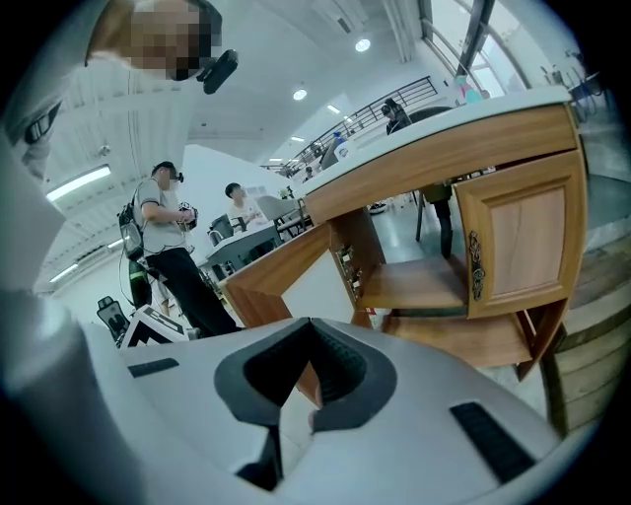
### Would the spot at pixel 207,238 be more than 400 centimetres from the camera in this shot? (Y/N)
N.

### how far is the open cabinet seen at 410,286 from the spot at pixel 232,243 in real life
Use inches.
Somewhere around 34.4 inches.

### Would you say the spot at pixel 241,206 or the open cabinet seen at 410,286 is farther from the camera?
The spot at pixel 241,206 lies farther out.

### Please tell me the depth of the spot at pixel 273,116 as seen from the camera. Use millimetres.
The camera is 4744 millimetres from the spot at pixel 273,116.

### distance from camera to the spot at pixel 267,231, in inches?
38.8 inches.

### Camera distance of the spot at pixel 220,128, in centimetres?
I'd say 417.1 centimetres.

